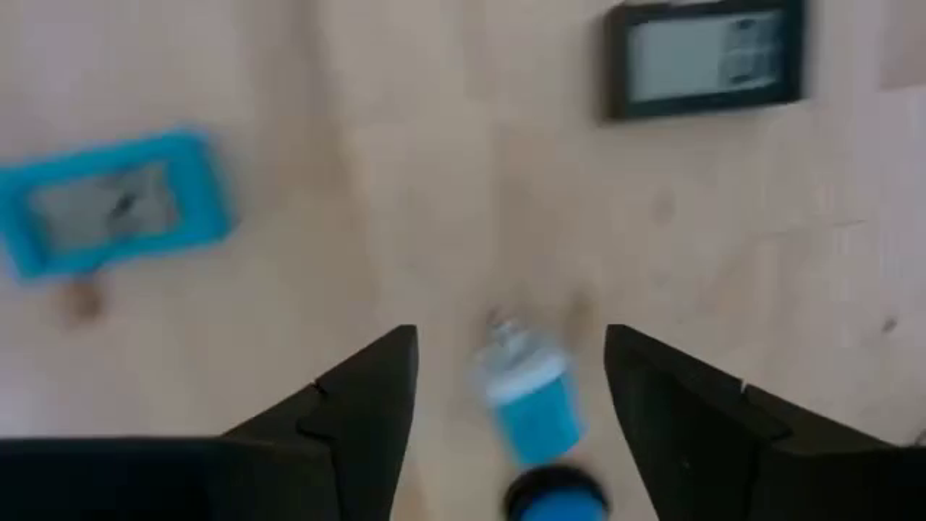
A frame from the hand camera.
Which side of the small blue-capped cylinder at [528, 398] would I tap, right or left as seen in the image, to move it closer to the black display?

Left

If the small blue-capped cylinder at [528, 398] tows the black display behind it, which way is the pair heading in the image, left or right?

Left

